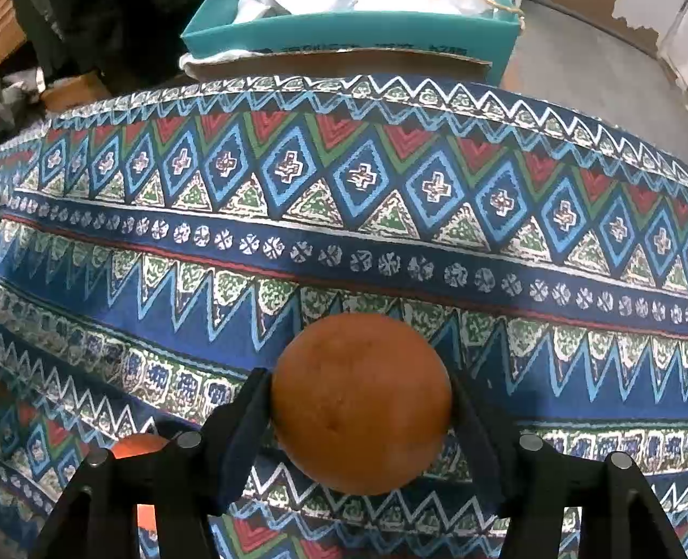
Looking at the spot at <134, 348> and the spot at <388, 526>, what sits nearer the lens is the spot at <388, 526>.
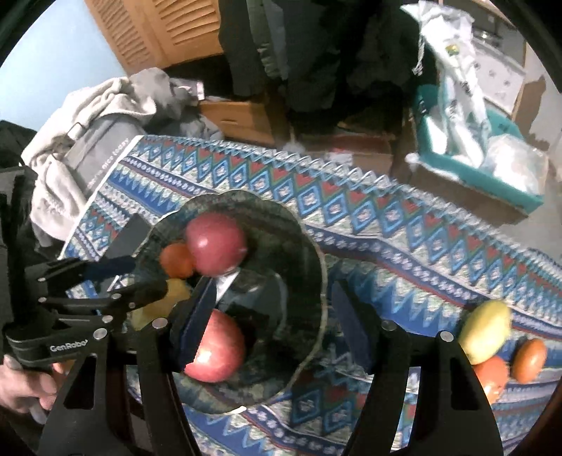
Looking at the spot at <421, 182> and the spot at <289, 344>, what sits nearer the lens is the spot at <289, 344>.
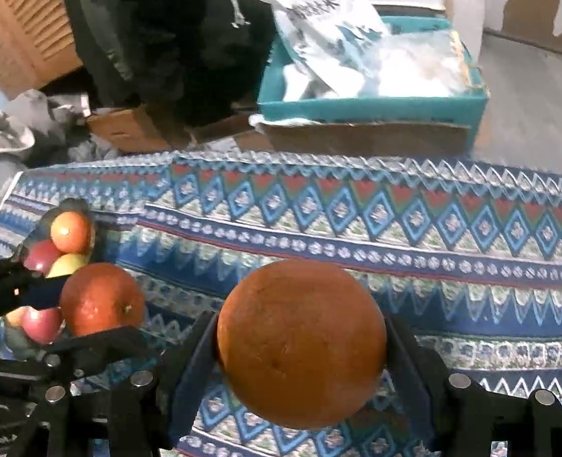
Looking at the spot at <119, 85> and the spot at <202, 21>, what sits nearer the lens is the spot at <202, 21>.
